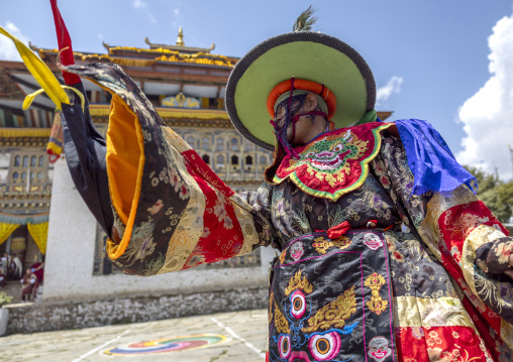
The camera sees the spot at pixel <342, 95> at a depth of 5.2 feet.
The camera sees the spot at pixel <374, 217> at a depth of 3.7 feet.
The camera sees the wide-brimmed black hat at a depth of 4.9 feet.
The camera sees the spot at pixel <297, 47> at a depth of 4.7 feet.
